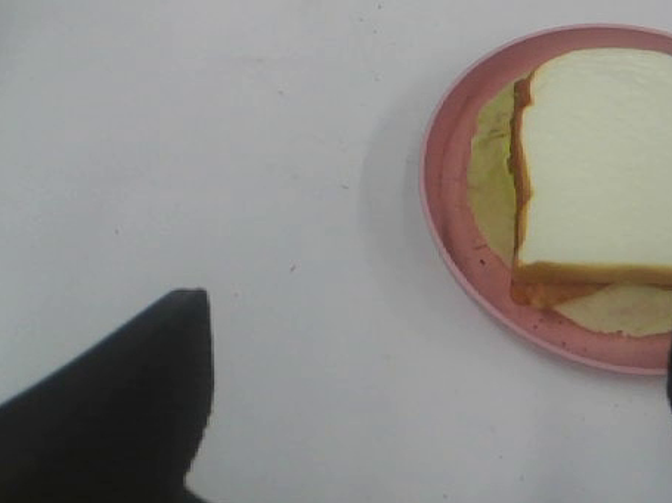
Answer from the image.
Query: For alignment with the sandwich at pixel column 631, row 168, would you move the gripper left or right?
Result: Right.
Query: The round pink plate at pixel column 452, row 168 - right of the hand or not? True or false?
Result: True.
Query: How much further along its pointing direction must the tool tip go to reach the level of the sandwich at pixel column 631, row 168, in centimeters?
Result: Around 22.8 cm.
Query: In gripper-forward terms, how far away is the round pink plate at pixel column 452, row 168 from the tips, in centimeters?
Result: Around 27.8 cm.
